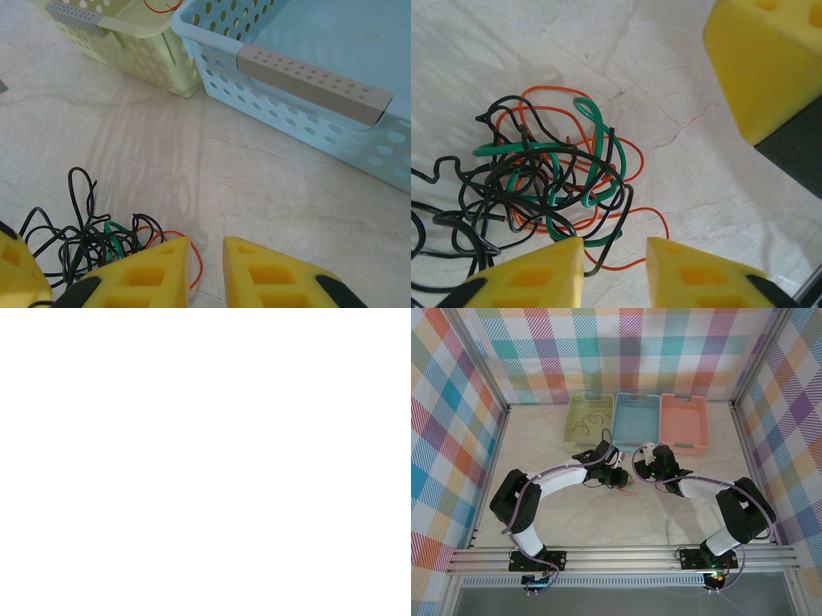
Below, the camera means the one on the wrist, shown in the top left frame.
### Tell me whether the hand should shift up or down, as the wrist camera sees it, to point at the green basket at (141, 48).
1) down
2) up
2)

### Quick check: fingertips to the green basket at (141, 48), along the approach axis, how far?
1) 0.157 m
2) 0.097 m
1)

